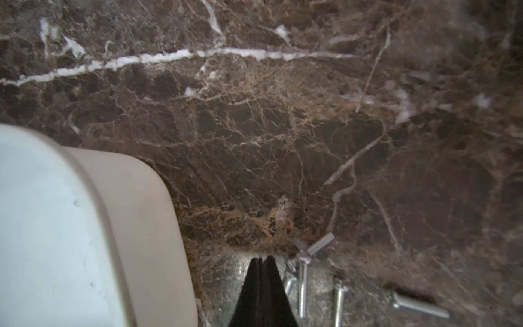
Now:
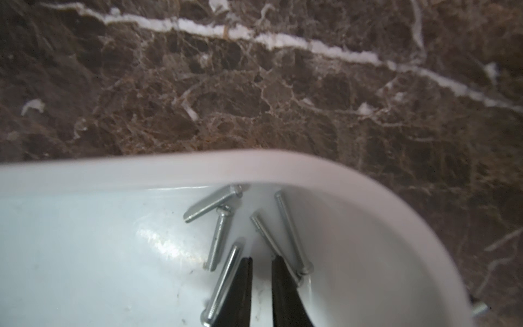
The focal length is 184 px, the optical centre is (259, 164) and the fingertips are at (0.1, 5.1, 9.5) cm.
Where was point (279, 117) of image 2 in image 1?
[130, 115]
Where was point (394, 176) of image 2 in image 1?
[225, 138]
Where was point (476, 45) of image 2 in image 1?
[263, 17]
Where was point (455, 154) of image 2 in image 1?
[271, 107]
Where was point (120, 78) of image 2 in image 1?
[31, 117]
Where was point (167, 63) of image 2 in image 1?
[56, 100]
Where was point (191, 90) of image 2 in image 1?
[72, 113]
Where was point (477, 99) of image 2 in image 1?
[276, 58]
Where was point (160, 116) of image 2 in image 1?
[57, 136]
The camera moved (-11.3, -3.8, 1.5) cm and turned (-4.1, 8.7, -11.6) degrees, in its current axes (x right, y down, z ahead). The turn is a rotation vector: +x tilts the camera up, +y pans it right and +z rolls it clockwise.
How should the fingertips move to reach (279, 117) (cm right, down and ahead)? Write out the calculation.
In image 1: (130, 115)
Lens distortion: small
Corrected for the turn = (130, 115) rotated by (4.1, -8.7, 11.6) degrees = (95, 61)
Parallax in x = 95 − 279 = -184 px
Pixels from centre = 95 − 259 = -164 px
Depth = (focal length × move right − pixels from centre × move ahead) / parallax = (184 × (-11.3) − (-164) × 1.5) / (-184) = (-2079.2 − (-246)) / (-184) = -1833.2 / (-184) = 10.0 cm
Right of the camera = (x − centre x) × depth / focal length = (279 − 259) × 10.0 / 184 = 1.1 cm
Down from the camera = (y − centre y) × depth / focal length = (117 − 164) × 10.0 / 184 = -2.6 cm
From the fingertips = (right, down, depth) − fingertips = (1.1, -2.6, 10.0) − (0.1, 5.1, 9.5) = (1.0, -7.7, 0.5) cm
Is that point where the fingertips would close? no
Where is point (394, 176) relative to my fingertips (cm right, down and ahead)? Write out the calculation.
In image 1: (225, 138)
Lens distortion: small
Corrected for the turn = (225, 138) rotated by (4.1, -8.7, 11.6) degrees = (202, 114)
Parallax in x = 202 − 394 = -192 px
Pixels from centre = 202 − 259 = -57 px
Depth = (focal length × move right − pixels from centre × move ahead) / parallax = (184 × (-11.3) − (-57) × 1.5) / (-192) = (-2079.2 − (-85.5)) / (-192) = -1993.7 / (-192) = 10.4 cm
Right of the camera = (x − centre x) × depth / focal length = (394 − 259) × 10.4 / 184 = 7.6 cm
Down from the camera = (y − centre y) × depth / focal length = (176 − 164) × 10.4 / 184 = 0.7 cm
From the fingertips = (right, down, depth) − fingertips = (7.6, 0.7, 10.4) − (0.1, 5.1, 9.5) = (7.5, -4.4, 0.9) cm
Is that point where the fingertips would close? no
